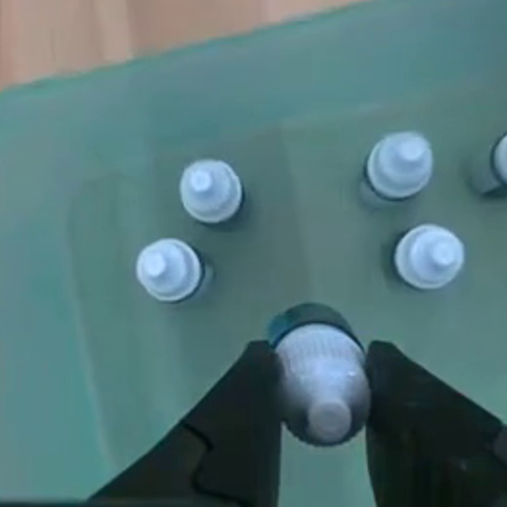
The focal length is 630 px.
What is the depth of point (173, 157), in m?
0.215
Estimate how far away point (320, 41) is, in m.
0.151
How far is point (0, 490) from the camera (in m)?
0.218
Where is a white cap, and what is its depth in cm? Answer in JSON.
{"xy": [213, 192], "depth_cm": 17.1}
